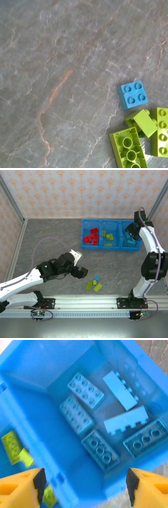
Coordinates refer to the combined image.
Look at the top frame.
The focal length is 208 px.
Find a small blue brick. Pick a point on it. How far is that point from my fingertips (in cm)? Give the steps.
Where the fingertips would meet: at (100, 142), depth: about 9.4 cm
Small blue brick: at (134, 95), depth: about 28.1 cm
Forward = object depth - fingertip depth = 28.1 - 9.4 = 18.7 cm
Right of the fingertips: about 4.8 cm
Down from the fingertips: about 0.4 cm
Straight-line distance = sqrt(forward^2 + right^2 + down^2) = sqrt(18.7^2 + 4.8^2 + 0.4^2) = 19.3 cm
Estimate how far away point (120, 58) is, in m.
0.315
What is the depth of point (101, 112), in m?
0.282
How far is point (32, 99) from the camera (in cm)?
26.6
